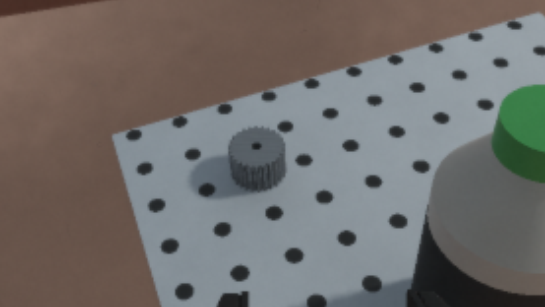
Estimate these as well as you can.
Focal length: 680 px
From the camera, how far is the bottle at <520, 223>?
[A] 5.3 inches [B] 3.3 inches [C] 13.8 inches [D] 8.6 inches
D
Is the gap between the camera and the spot at pixel <437, 191> smaller than 17 inches?
[A] Yes [B] No
A
Who's farther from the camera here, the spot at pixel <58, 63> or the spot at pixel <520, 201>?
[A] the spot at pixel <520, 201> [B] the spot at pixel <58, 63>
B
Say how far the gear at <256, 158> is from the bottle at <520, 223>.
[A] 12.4 inches [B] 6.3 inches
B
How far into the scene is the spot at pixel <26, 85>, counting from the camera?
[A] 16.9 inches [B] 10.0 inches
A
The gear at <256, 158> — depth?
[A] 26.2 inches [B] 7.3 inches [C] 13.8 inches
C
